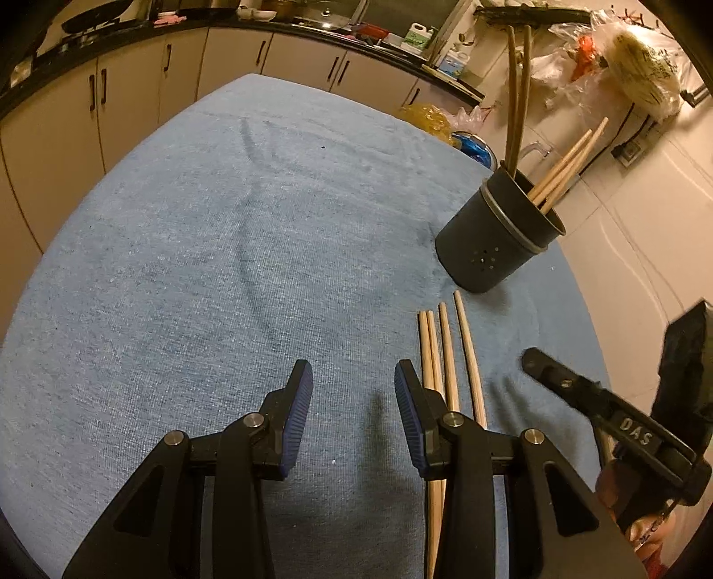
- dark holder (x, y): (495,250)
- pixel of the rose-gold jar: Not in frame
